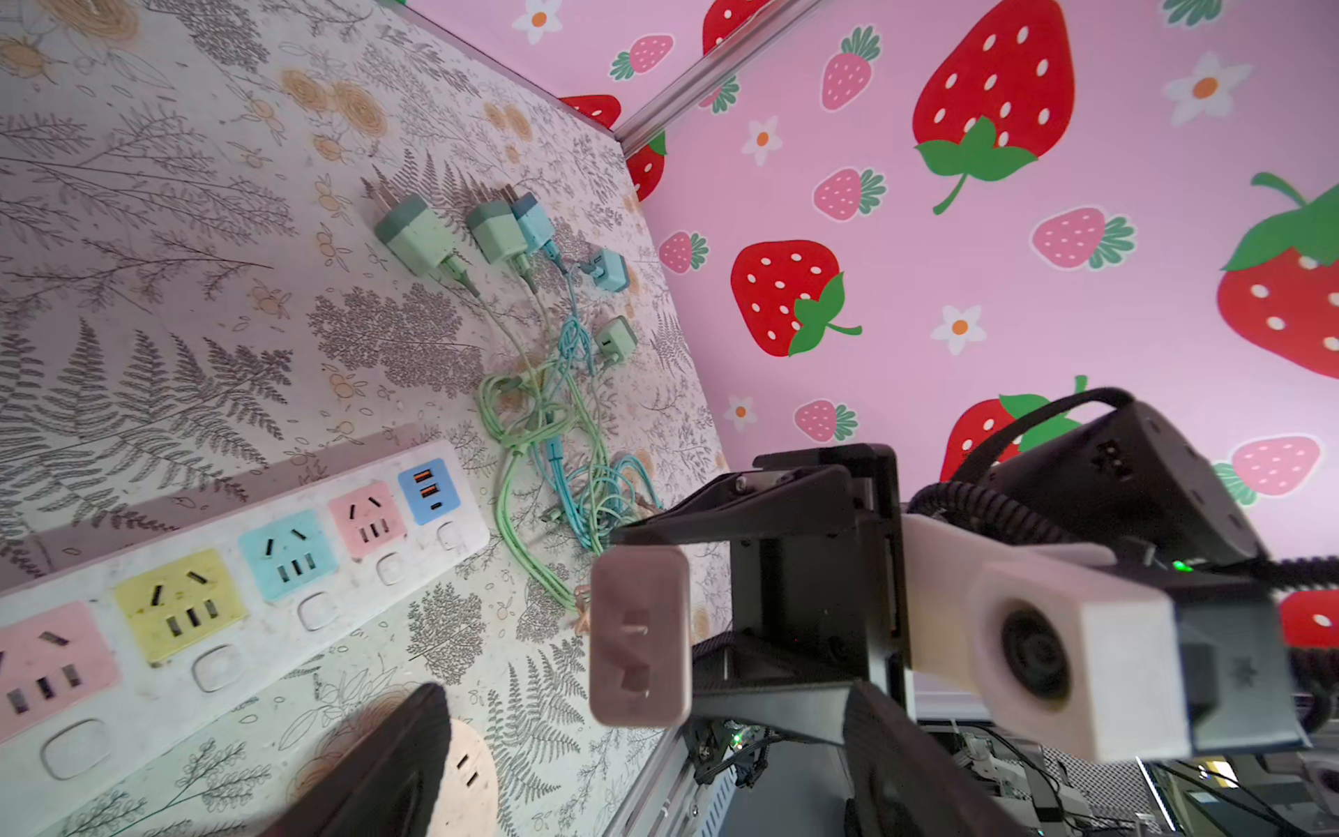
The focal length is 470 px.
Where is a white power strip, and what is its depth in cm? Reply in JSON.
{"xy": [141, 640], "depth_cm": 19.1}
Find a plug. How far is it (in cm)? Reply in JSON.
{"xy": [616, 338], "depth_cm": 55.8}
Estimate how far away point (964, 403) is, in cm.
66.4
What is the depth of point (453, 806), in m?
0.27
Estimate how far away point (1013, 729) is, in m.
0.12
